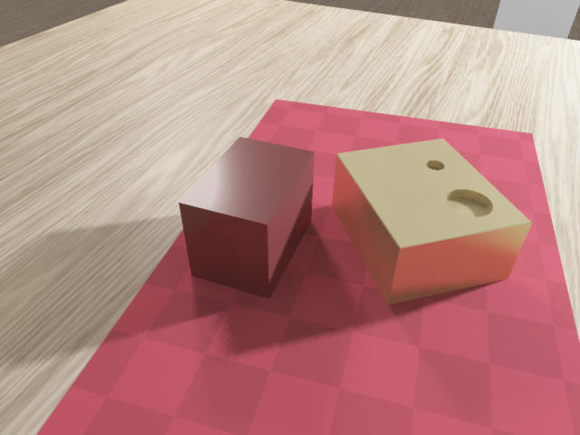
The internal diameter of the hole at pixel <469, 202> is 2.5 centimetres.
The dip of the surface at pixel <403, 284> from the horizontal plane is 90 deg.
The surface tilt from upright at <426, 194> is 90 deg.
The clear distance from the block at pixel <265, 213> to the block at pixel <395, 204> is 1.9 centimetres.
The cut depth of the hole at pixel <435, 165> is 0.4 centimetres.
